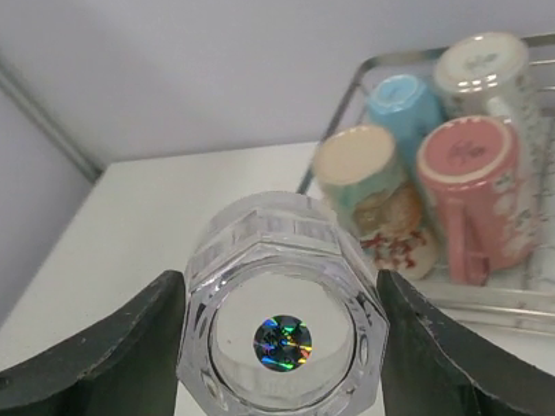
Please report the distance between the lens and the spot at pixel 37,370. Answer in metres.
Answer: 0.082 m
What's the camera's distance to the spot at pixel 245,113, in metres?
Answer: 0.783 m
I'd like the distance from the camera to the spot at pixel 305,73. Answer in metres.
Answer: 0.691 m
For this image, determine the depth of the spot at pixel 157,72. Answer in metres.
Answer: 0.776 m
